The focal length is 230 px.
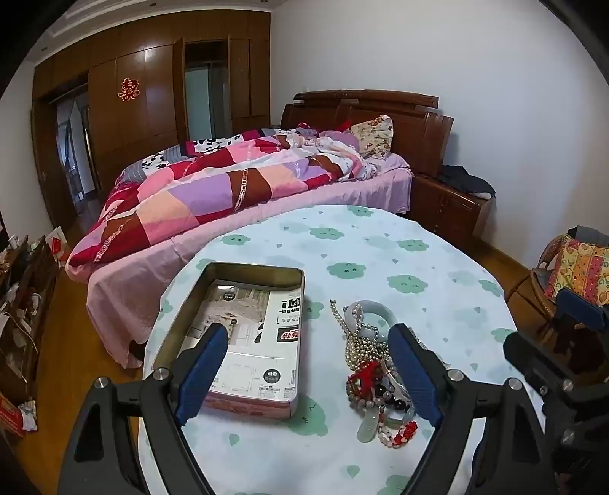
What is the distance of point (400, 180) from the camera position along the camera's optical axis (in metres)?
1.371

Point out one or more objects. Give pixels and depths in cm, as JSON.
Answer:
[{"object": "open pink tin box", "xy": [244, 331], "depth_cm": 29.0}, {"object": "wooden nightstand", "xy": [449, 206], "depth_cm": 126.9}, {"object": "patchwork quilt", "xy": [213, 190], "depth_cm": 85.4}]

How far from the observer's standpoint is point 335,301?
13.50 inches

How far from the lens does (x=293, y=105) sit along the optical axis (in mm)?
2392

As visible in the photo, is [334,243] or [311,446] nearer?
[311,446]

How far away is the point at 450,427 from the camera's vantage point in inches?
1.79

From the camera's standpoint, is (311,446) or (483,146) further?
(483,146)

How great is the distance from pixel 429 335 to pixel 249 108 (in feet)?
11.748

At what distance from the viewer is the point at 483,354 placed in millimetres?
237

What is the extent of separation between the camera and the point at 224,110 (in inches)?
103.11

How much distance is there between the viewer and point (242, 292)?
34.9 cm

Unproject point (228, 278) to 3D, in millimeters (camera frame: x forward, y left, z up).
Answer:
(355, 123, -25)

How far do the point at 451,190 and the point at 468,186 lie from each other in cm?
14.1

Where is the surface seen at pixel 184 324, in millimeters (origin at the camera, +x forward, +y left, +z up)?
(265, 158, -80)

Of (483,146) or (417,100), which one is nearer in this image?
(483,146)

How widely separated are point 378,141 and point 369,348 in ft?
5.321

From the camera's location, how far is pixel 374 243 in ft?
1.506

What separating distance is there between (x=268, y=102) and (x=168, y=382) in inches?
151.07
